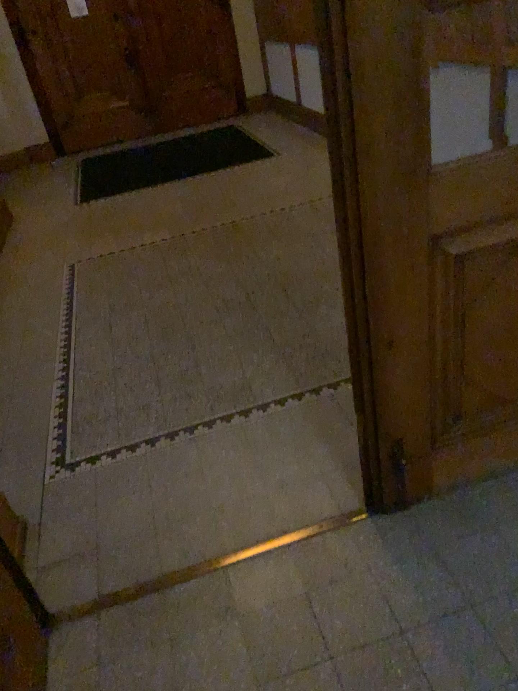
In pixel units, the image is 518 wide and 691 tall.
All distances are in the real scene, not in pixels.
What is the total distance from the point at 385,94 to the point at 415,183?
0.22m

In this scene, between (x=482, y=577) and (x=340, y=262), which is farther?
(x=482, y=577)

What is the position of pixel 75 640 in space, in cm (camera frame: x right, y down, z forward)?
(-52, 86, 163)

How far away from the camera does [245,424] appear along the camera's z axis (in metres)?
2.34

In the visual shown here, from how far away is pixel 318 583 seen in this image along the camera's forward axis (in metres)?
1.65

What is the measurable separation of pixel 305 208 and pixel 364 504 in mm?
2901

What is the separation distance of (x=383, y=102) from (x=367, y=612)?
4.23 ft

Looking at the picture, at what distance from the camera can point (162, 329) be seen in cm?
311

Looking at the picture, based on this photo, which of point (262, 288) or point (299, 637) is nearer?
point (299, 637)

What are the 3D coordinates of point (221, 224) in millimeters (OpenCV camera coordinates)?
(-280, -873, 4379)

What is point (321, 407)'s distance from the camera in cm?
234

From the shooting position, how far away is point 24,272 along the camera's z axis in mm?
4223

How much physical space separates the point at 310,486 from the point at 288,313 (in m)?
1.23

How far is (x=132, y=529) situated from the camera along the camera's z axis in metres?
1.95

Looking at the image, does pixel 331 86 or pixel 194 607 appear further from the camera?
pixel 194 607

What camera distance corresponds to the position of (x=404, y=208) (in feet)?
4.35

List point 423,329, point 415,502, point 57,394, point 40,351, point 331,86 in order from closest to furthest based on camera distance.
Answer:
point 331,86
point 423,329
point 415,502
point 57,394
point 40,351

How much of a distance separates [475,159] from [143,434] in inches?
64.6

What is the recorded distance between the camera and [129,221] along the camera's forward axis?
16.0ft

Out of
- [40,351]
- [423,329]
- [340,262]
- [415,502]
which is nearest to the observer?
[340,262]

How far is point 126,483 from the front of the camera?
215cm

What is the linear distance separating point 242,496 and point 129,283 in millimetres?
2102

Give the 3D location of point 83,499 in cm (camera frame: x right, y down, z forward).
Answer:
(-64, 60, 212)
